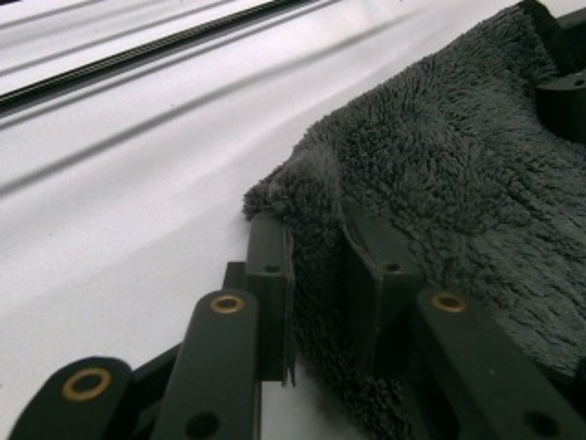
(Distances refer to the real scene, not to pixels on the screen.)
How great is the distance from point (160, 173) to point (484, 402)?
0.10 meters

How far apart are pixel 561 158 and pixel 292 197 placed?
88 millimetres

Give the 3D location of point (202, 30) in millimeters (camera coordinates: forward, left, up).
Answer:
(146, 34, 71)

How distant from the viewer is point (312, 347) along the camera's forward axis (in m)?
0.09

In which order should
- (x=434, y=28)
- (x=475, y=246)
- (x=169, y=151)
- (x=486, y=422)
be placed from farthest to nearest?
(x=434, y=28), (x=169, y=151), (x=475, y=246), (x=486, y=422)

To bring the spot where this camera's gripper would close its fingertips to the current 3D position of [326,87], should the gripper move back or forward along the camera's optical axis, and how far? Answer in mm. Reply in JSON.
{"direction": "forward", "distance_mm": 36}

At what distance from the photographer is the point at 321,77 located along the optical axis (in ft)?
0.49

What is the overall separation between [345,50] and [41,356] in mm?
146

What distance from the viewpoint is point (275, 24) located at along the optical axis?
15.7 cm

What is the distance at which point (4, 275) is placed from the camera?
96 mm

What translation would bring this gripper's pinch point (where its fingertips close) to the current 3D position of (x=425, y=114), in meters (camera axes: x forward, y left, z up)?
(0.002, -0.034, 0.038)

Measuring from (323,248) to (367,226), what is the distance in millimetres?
11

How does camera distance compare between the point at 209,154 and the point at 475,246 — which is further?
the point at 209,154

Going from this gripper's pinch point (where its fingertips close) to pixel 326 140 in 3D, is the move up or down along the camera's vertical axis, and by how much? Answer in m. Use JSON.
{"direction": "up", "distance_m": 0.027}

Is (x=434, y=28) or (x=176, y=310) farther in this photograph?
(x=434, y=28)

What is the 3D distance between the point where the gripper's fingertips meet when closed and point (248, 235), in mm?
18

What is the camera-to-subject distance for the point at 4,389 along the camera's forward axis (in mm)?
87

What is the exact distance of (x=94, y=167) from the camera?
11.4 centimetres

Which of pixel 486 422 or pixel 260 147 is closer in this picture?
pixel 486 422

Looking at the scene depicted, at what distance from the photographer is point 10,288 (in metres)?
0.10

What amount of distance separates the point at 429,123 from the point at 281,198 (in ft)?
0.17

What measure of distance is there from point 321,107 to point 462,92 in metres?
0.05

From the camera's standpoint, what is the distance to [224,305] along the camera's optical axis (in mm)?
61

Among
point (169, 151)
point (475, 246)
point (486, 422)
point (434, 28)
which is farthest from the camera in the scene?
point (434, 28)

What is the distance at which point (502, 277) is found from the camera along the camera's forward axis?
3.84 inches

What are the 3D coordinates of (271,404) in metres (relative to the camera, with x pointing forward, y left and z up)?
(0.096, 0.005, -0.045)

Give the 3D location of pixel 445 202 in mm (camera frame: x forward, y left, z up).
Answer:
(102, -38, 4)
